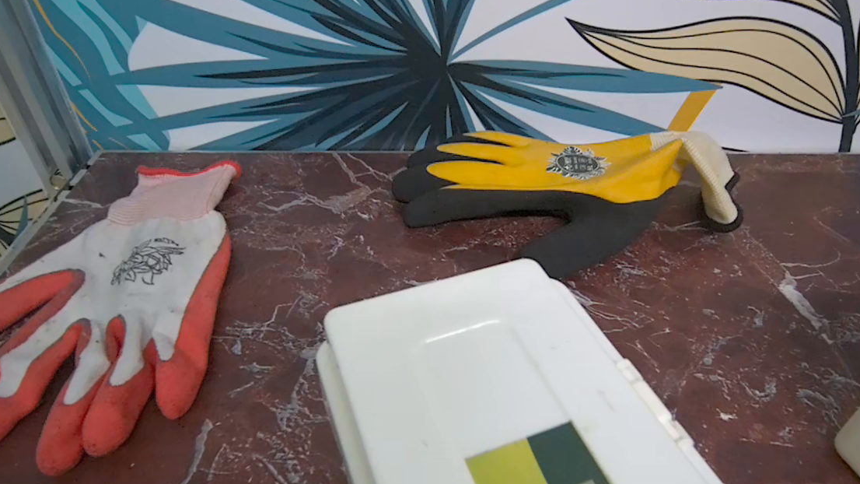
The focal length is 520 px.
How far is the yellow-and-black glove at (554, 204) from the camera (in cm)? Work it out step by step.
Actual span ~ 20.5 cm
Edge pixels: (405, 204), (735, 204)
Span in pixels = 735 - 405 = 330 px
Distance from the camera = focal length * actual span / span in pixels = 520 * 20.5 / 330 = 32.3 cm
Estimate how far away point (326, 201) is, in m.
0.366
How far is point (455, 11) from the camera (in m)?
0.385
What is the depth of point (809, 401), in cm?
25.2
